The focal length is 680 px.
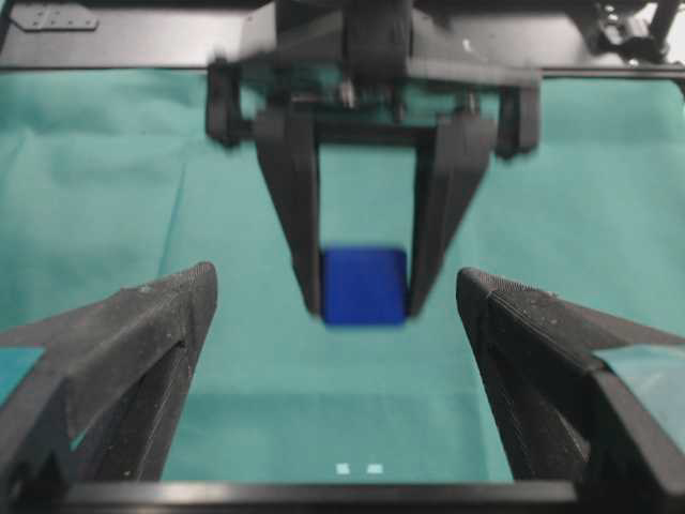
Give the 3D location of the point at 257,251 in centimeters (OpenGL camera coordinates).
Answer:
(-5.8, 0.1, -54.1)

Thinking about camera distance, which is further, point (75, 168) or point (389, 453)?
point (75, 168)

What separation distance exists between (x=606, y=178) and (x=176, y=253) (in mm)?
373

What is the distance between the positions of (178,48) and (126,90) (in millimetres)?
92

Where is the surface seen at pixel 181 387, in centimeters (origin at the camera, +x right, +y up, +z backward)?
(-3.0, -2.7, -13.9)

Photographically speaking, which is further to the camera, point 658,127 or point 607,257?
point 658,127

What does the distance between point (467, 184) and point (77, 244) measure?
40.3 centimetres

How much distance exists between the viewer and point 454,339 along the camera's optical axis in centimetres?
49.2

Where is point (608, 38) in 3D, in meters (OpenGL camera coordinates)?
(0.297, 0.229, -0.724)

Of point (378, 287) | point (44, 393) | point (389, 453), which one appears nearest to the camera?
point (44, 393)

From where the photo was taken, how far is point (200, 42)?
0.722 metres

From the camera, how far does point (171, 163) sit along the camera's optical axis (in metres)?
0.602

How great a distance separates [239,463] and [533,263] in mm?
272

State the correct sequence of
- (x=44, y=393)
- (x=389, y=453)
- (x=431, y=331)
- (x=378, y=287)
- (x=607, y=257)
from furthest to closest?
1. (x=607, y=257)
2. (x=431, y=331)
3. (x=389, y=453)
4. (x=378, y=287)
5. (x=44, y=393)

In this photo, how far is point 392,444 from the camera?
441 mm

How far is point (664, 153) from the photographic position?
0.614 metres

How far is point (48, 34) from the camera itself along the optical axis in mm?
733

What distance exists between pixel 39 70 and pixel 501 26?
1.595 ft

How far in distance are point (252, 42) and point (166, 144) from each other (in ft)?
0.476

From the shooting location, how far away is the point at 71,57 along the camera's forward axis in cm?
70.7

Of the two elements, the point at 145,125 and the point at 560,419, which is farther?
the point at 145,125

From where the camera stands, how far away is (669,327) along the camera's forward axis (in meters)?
0.500

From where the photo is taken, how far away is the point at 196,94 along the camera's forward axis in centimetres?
65.7
